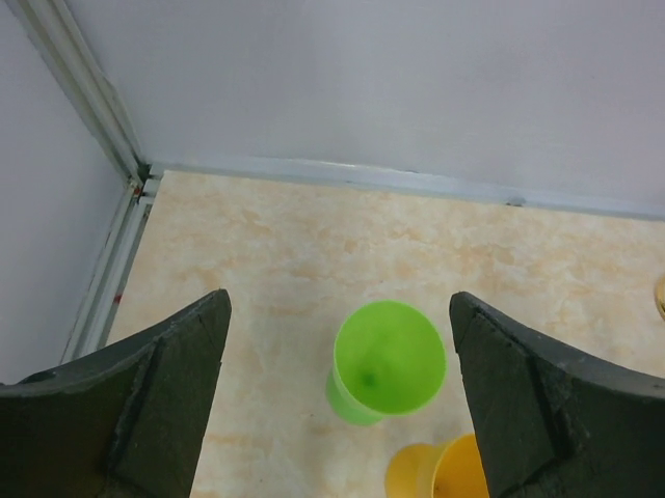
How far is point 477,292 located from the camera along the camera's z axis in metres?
0.50

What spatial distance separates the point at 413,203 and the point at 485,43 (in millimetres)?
216

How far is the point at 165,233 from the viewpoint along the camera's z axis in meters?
0.51

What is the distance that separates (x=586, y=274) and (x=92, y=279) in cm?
62.6

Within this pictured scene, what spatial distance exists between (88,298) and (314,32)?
0.39 m

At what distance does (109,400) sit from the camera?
0.241 feet

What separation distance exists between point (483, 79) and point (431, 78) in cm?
5.6

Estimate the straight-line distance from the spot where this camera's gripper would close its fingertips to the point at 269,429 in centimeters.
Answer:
31.8

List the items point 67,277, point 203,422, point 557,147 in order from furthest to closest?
point 557,147 > point 67,277 > point 203,422

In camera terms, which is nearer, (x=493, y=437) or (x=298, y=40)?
(x=493, y=437)

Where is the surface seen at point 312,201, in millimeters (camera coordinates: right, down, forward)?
(-34, -64, 545)

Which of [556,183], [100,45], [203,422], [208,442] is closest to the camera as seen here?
[203,422]

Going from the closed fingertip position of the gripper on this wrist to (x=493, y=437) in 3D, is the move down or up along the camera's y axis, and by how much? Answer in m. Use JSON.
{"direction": "down", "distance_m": 0.031}

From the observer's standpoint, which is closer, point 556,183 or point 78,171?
point 78,171

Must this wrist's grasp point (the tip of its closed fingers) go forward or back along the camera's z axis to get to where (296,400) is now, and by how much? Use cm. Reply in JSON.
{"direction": "forward", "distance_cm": 27.8}

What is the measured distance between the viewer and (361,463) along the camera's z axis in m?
0.40

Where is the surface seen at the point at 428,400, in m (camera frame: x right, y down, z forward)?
(0.063, 0.105, 0.279)

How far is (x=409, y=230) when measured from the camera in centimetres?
53.6

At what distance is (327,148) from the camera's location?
546 mm

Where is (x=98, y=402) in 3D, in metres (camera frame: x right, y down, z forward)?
(-0.042, 0.027, 0.070)

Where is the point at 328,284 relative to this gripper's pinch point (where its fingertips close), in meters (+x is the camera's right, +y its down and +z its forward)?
(-0.012, 0.023, 0.342)

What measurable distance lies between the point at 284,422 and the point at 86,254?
0.32 metres

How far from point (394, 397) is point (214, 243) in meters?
0.29

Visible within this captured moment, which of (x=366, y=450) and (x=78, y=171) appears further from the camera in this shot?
(x=78, y=171)

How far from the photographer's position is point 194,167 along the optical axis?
56.6cm

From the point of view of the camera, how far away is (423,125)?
1.635 feet

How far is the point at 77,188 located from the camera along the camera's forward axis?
0.47 m
